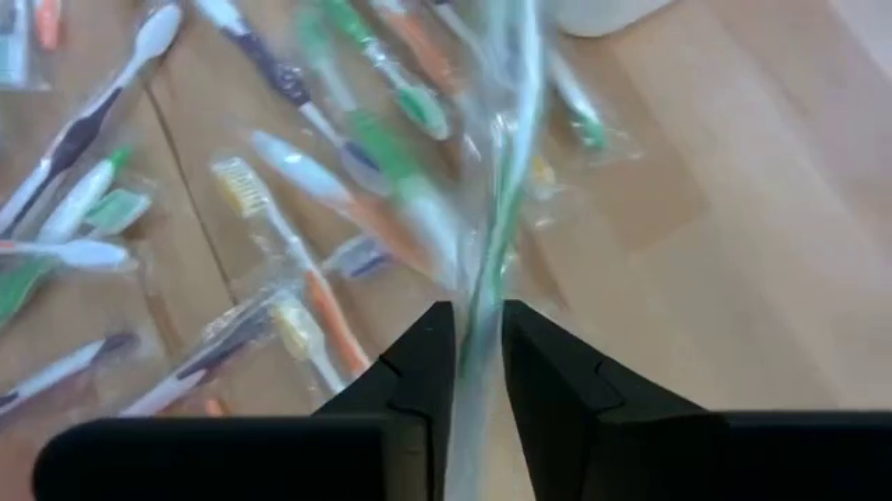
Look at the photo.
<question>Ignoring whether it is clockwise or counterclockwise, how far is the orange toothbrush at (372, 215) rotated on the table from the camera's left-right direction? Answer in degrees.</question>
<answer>35</answer>
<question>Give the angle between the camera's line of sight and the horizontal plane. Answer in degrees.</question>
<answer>79</answer>
